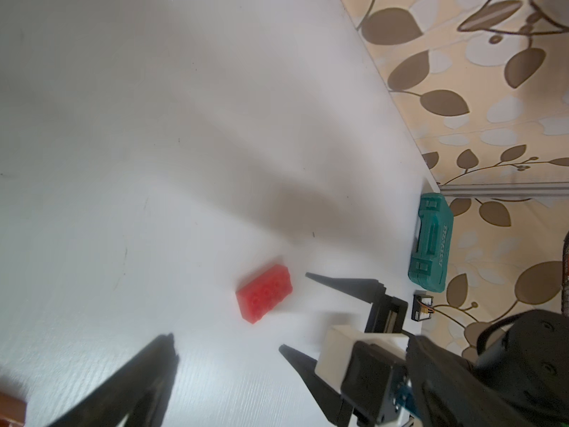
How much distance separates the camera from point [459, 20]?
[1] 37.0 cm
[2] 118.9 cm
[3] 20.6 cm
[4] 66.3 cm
1

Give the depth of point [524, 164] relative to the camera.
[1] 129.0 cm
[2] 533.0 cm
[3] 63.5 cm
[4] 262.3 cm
3

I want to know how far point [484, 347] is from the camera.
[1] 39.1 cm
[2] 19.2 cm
2

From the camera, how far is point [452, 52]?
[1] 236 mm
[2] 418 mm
2

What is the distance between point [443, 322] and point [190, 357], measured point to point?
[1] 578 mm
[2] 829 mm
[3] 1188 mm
2

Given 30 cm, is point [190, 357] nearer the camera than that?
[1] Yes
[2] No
1

